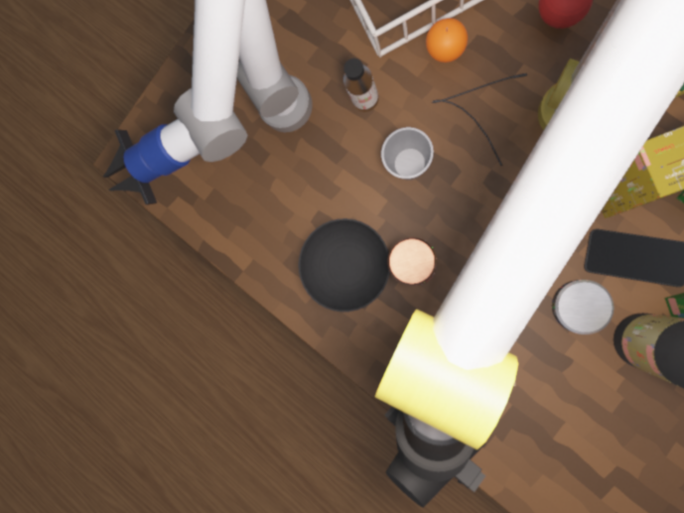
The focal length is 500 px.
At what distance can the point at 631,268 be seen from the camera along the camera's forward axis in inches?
31.43

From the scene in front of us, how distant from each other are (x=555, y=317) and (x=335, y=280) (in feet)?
1.208

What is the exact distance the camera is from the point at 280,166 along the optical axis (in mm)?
925

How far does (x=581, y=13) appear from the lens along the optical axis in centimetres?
79.0

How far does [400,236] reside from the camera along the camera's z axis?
2.879 ft

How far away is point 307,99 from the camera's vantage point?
0.888 metres

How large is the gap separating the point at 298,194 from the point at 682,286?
641 mm

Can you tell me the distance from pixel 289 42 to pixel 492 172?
440 mm

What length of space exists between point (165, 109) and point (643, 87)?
0.883m

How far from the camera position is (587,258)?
2.663 feet

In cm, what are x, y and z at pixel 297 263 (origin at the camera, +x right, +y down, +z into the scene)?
(-8.1, 1.3, 91.0)

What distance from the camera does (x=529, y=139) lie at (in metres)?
0.845

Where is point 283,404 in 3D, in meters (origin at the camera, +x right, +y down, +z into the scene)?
(-0.183, 0.462, 1.570)

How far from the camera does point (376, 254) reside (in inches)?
34.32

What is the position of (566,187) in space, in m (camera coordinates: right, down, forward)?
(0.130, -0.040, 0.293)

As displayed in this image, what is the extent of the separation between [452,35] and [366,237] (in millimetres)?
354

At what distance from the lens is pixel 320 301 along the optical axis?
86.3 cm
